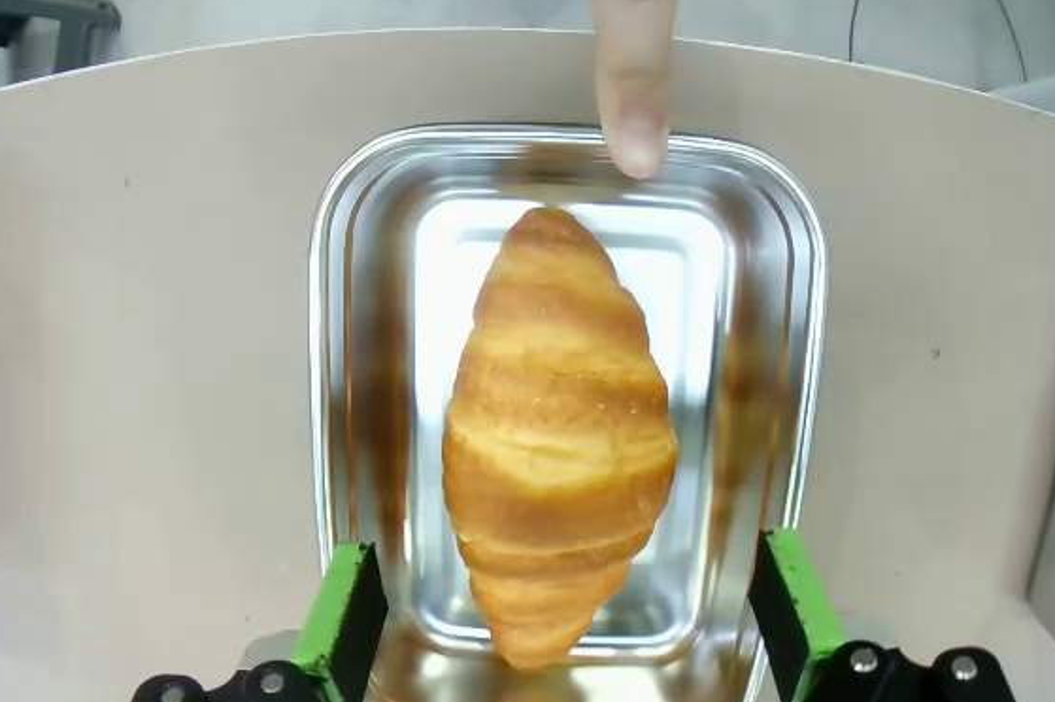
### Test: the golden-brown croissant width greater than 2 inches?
yes

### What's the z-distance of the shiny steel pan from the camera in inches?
I'd say 7.2 inches.

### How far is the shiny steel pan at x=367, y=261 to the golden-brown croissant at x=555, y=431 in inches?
Somewhere around 2.7 inches.

